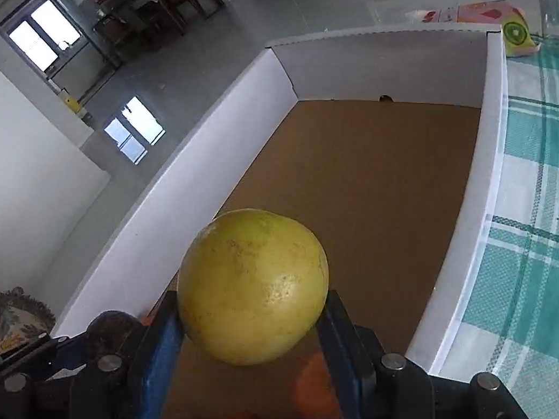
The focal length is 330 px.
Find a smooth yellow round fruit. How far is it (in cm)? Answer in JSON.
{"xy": [254, 272], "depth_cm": 9.0}
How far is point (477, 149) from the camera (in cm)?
16.4
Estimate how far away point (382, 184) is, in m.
0.299
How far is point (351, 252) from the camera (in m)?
0.276
